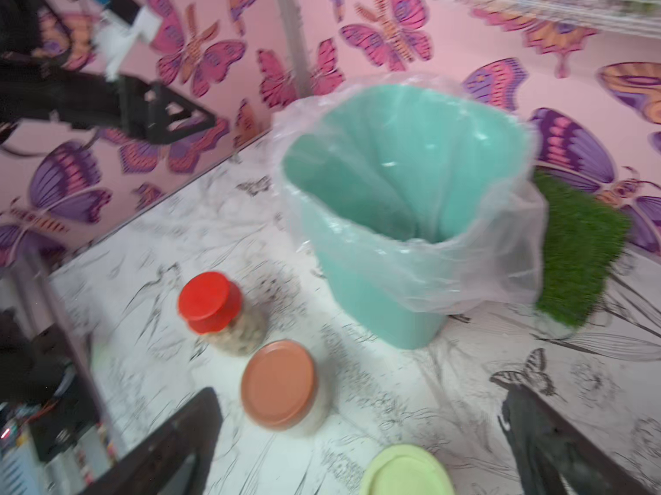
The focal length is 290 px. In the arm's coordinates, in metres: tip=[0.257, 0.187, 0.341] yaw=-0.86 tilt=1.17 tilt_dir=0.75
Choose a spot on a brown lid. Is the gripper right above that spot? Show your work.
Brown lid: at (278, 388)
Going straight down, the gripper lands at: (385, 466)
Error right in the image ≈ -0.111 m
Error up in the image ≈ 0.065 m
Image right, in the arm's axes = (cos(yaw), sin(yaw)) = (cos(-0.86), sin(-0.86)) = (0.652, -0.758)
Image up, in the arm's axes = (-sin(yaw), cos(yaw)) = (0.758, 0.652)
Move = error right · image right + error up · image up = -0.111 · (0.652, -0.758) + 0.065 · (0.758, 0.652) = (-0.023, 0.127) m
Goal = tip + move = (0.257, 0.187) + (-0.023, 0.127) = (0.234, 0.314) m
Length of the move = √((-0.023)² + 0.127²) = 0.129 m
Lined up (within 0.02 m)? 0.129 ≥ 0.02, so no
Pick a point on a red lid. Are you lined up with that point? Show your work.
Red lid: at (209, 295)
Going straight down, the gripper lands at: (385, 466)
Error right in the image ≈ -0.210 m
Error up in the image ≈ 0.159 m
Image right, in the arm's axes = (cos(yaw), sin(yaw)) = (cos(-0.86), sin(-0.86)) = (0.652, -0.758)
Image up, in the arm's axes = (-sin(yaw), cos(yaw)) = (0.758, 0.652)
Move = error right · image right + error up · image up = -0.210 · (0.652, -0.758) + 0.159 · (0.758, 0.652) = (-0.016, 0.263) m
Goal = tip + move = (0.257, 0.187) + (-0.016, 0.263) = (0.241, 0.450) m
Length of the move = √((-0.016)² + 0.263²) = 0.263 m
Lined up (within 0.02 m)? 0.263 ≥ 0.02, so no
